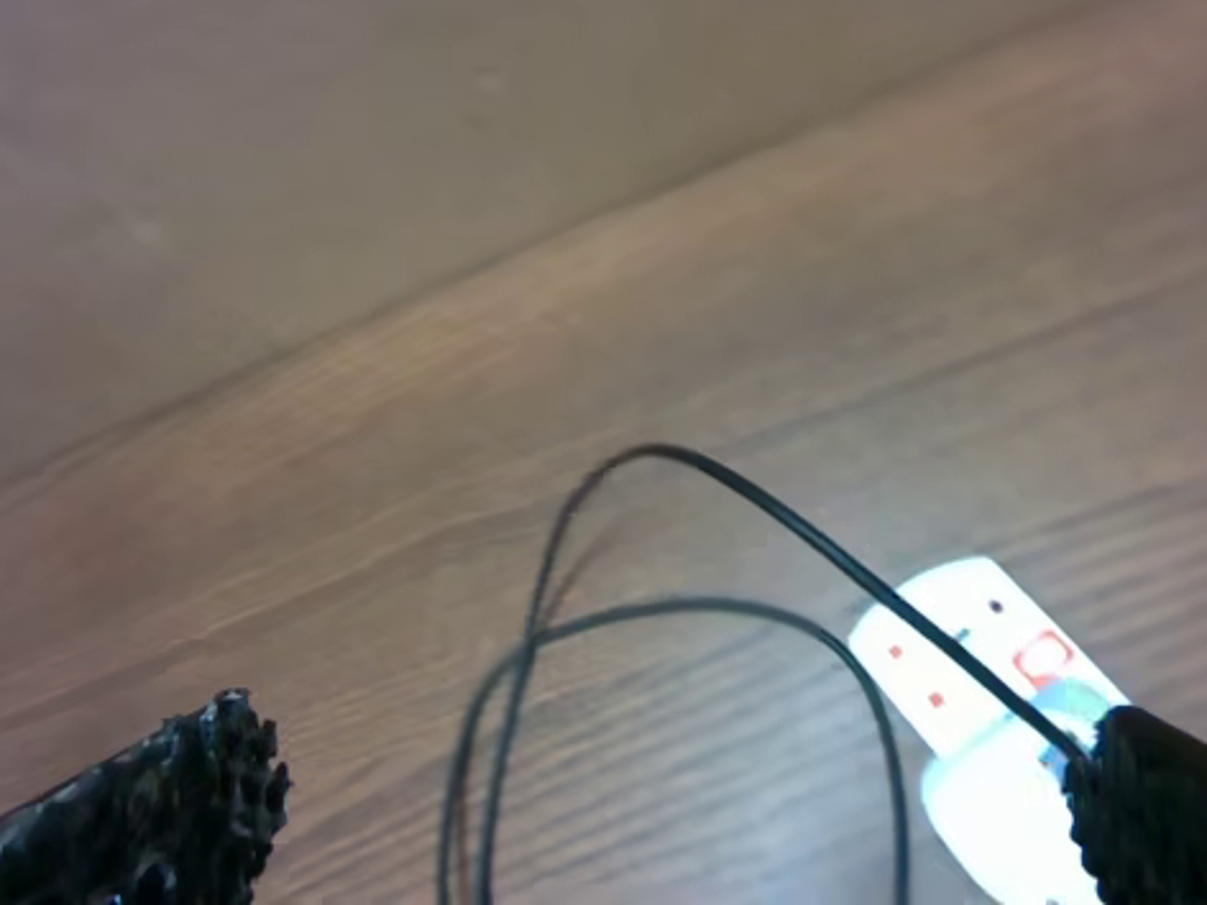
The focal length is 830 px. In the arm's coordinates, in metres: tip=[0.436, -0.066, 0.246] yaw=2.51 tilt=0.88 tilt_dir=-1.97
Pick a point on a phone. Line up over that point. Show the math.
Phone: pixel (990, 781)
Where the gripper would land: (873, 790)
Error right in the image ~ 0.041 m
Error up in the image ~ 0.002 m
Image right, in the arm's axes = (cos(yaw), sin(yaw)) = (cos(2.51), sin(2.51)) = (-0.807, 0.590)
Image up, in the arm's axes = (-sin(yaw), cos(yaw)) = (-0.590, -0.807)
Move = error right * image right + error up * image up = 0.041 * (-0.807, 0.590) + 0.002 * (-0.590, -0.807) = (-0.034, 0.023) m
New position = tip + move = (0.436, -0.066) + (-0.034, 0.023) = (0.402, -0.043) m
Length of the move = sqrt((-0.034)**2 + 0.023**2) = 0.041 m
Already lined up (within 0.02 m)? 0.041 >= 0.02, so no
